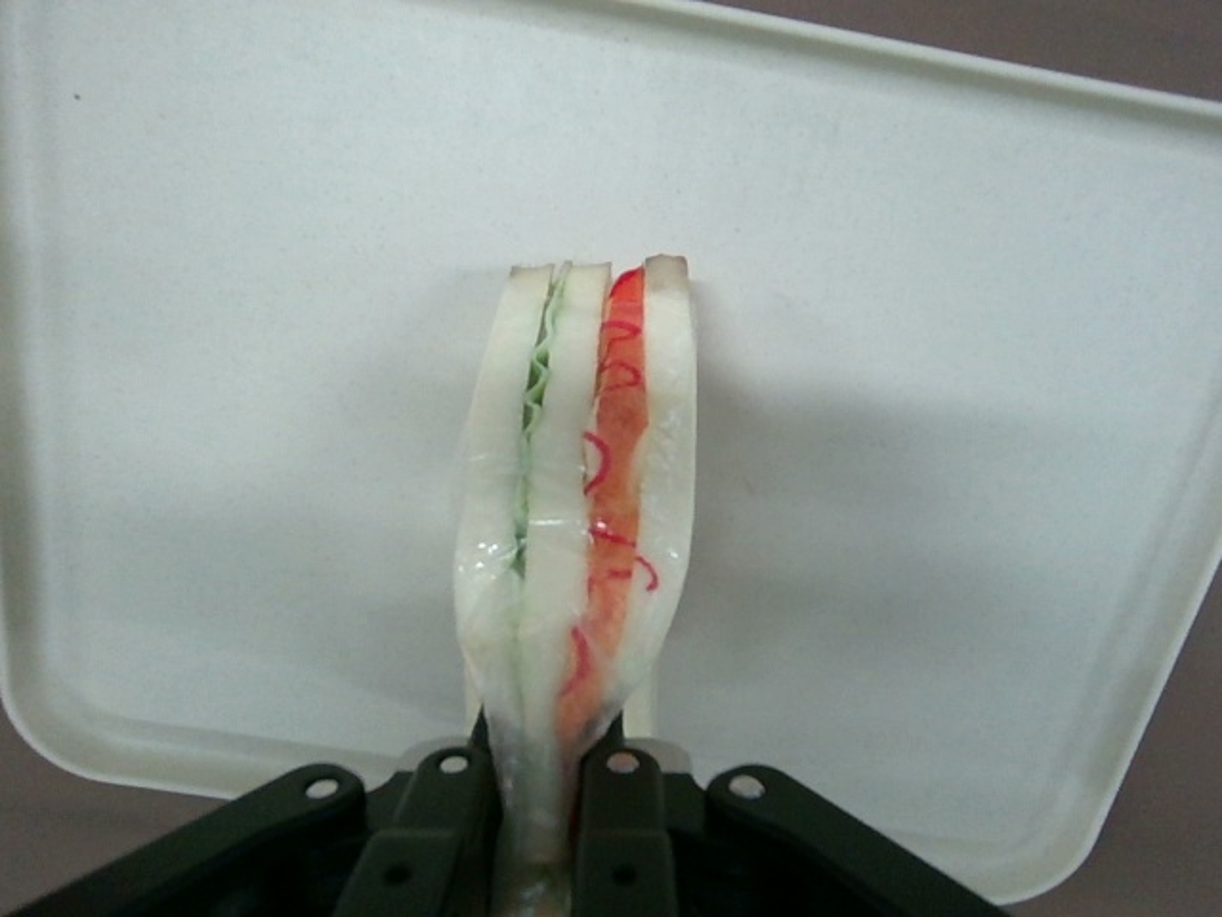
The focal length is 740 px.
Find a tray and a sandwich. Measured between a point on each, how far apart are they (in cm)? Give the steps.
Tray: pixel (953, 383), depth ≈ 22.4 cm
Sandwich: pixel (579, 574), depth ≈ 13.1 cm
Difference across the image ≈ 11.8 cm
Depth difference = 22.4 - 13.1 = 9.3 cm
Straight-line distance = √(difference across the image² + depth difference²) = √(11.8² + 9.3²) = 15.0 cm
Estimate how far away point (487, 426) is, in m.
0.148
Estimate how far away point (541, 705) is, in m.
0.123
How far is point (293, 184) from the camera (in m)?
0.209
